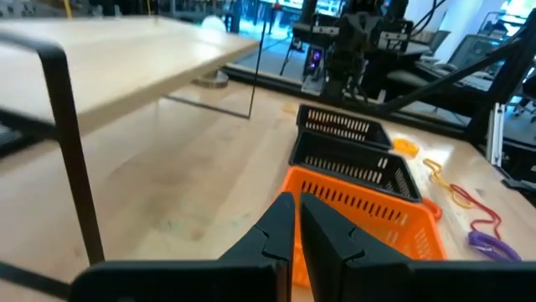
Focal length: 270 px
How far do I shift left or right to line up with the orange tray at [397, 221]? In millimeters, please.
Right: 125 millimetres
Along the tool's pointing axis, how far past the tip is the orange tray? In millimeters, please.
150 millimetres
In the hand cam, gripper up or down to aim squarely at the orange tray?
Down
